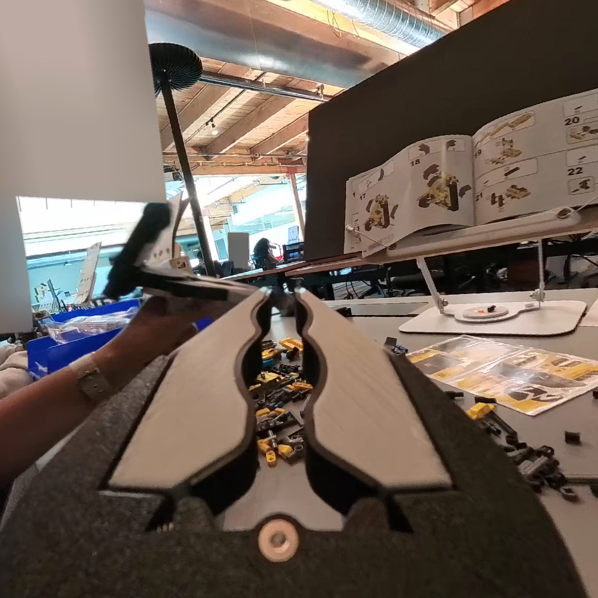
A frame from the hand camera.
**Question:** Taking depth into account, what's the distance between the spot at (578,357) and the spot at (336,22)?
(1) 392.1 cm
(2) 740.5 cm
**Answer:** 1

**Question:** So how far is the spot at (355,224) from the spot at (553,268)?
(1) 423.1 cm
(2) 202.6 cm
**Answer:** 1

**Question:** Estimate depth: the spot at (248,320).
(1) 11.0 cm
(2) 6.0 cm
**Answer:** 1

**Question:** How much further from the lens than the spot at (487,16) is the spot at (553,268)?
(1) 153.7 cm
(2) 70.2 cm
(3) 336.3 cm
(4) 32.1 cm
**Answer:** 3

